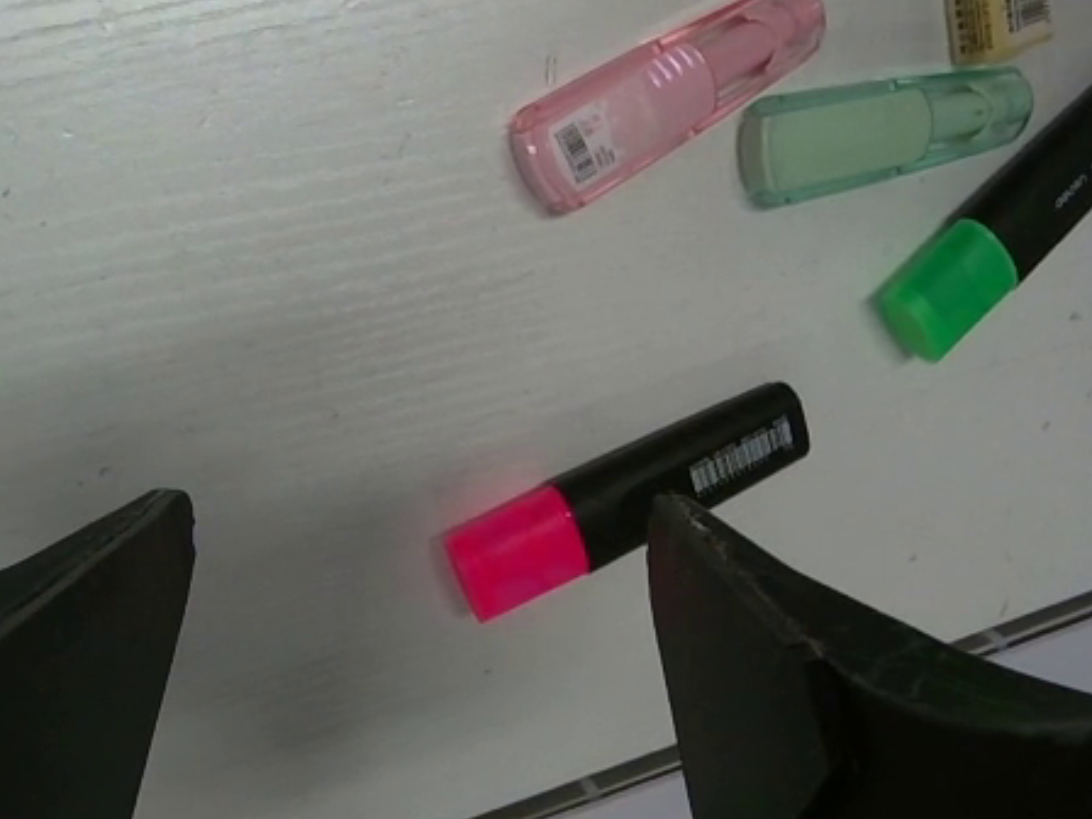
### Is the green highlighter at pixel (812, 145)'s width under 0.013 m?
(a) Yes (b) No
b

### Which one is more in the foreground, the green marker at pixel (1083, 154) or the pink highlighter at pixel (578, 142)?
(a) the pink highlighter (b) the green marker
a

